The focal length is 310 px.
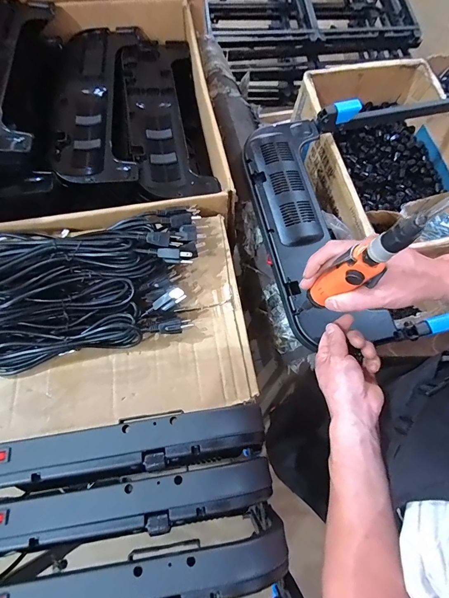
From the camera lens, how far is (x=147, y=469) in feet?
1.059

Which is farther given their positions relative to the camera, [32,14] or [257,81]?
[257,81]

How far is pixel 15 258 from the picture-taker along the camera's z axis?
0.450 meters

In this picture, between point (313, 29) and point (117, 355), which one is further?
point (313, 29)

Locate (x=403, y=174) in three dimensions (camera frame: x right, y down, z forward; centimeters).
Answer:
(48.7, -33.9, 85.6)

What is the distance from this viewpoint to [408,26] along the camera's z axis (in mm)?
1464

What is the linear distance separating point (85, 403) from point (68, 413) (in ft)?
0.087

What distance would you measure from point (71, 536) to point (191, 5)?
105.9cm

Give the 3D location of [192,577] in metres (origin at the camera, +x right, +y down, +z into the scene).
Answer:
(-0.030, 0.264, 0.299)

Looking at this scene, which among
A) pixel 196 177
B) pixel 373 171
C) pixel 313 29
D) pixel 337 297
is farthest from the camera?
pixel 313 29

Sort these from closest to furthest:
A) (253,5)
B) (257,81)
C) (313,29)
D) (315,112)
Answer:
(315,112) → (313,29) → (257,81) → (253,5)

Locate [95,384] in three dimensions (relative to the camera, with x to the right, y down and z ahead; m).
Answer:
(-0.203, 0.136, 0.497)

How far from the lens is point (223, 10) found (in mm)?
1724

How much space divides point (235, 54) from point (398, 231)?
170.3 cm

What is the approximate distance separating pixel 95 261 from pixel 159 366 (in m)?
0.192

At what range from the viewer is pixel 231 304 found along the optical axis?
53.2cm

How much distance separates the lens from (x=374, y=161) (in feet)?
2.867

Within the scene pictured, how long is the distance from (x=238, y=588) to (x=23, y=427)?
0.350 metres

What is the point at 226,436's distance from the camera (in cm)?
34.5

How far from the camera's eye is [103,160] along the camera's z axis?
63.5 cm

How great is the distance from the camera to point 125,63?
0.748 m

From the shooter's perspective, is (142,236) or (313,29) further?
(313,29)

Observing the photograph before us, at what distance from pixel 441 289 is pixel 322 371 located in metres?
0.183
